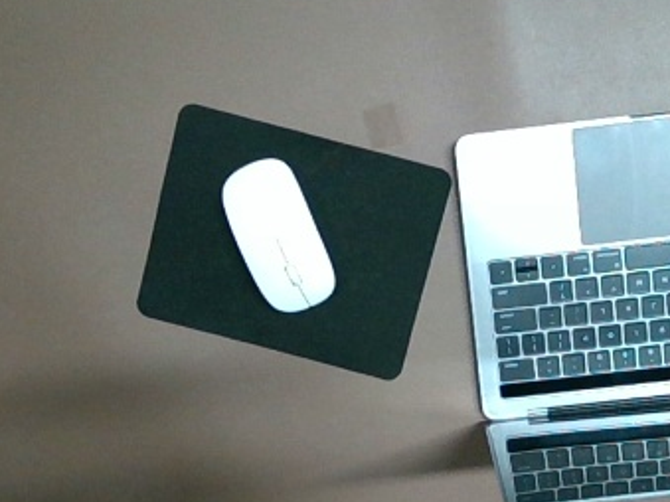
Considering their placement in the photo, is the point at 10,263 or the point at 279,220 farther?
the point at 10,263

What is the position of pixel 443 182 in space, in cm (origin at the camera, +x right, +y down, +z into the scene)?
(8.0, -4.9, 56.1)

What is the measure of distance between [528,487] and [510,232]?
0.700 ft

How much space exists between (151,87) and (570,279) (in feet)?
1.103

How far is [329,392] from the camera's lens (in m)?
0.578

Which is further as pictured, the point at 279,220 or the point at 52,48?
the point at 52,48

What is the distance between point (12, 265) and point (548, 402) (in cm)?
41.8

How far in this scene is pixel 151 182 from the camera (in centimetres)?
58.8

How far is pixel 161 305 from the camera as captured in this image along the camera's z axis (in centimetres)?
59.0

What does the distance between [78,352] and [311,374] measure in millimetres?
181

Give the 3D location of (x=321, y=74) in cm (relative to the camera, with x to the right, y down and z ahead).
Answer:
(-0.9, -12.6, 57.0)

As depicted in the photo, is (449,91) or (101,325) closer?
(449,91)

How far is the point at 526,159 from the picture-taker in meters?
0.547

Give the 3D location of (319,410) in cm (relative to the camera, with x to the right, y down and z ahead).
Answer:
(-1.2, 12.2, 57.9)

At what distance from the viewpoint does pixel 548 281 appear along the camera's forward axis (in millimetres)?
549

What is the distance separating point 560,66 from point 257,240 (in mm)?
249

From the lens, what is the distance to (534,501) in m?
0.368

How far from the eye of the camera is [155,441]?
1.955 ft

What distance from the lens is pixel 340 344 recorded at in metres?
0.575

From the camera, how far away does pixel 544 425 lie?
527 mm

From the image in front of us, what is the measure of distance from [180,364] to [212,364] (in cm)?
2.4
